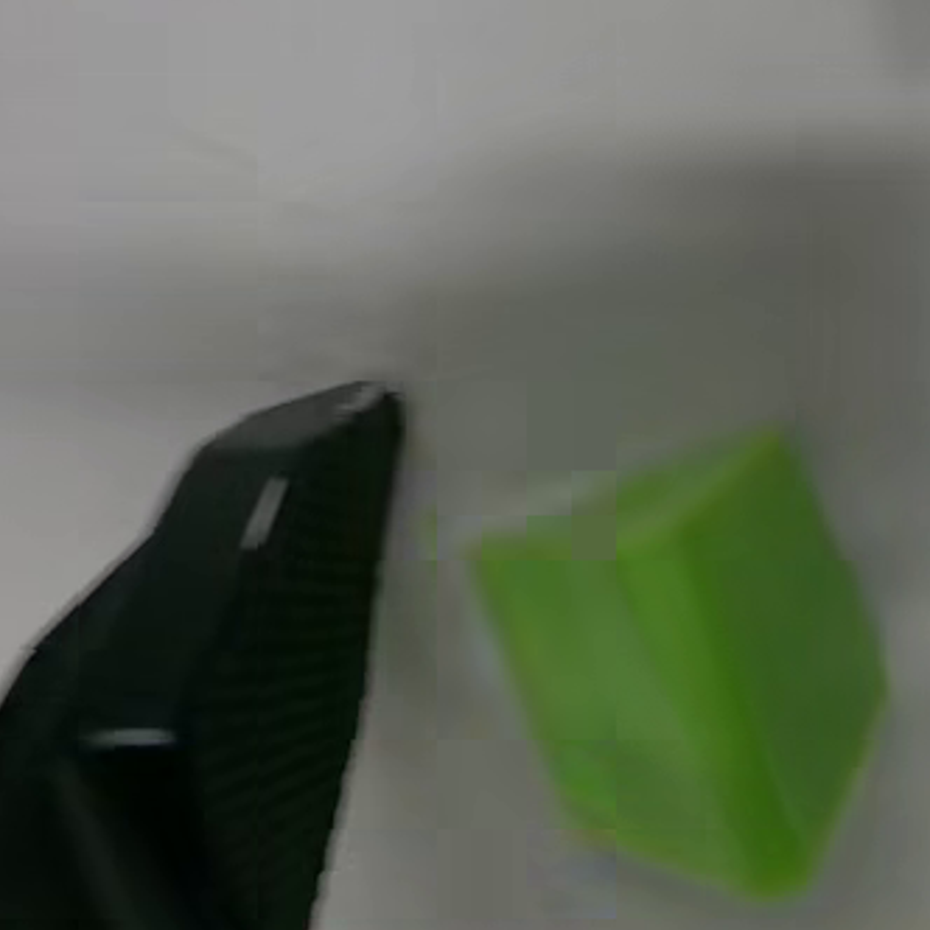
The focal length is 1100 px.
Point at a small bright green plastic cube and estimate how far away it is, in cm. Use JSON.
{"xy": [682, 623], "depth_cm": 8.2}
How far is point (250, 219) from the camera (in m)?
0.097
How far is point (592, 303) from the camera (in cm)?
9.9
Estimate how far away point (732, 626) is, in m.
0.084
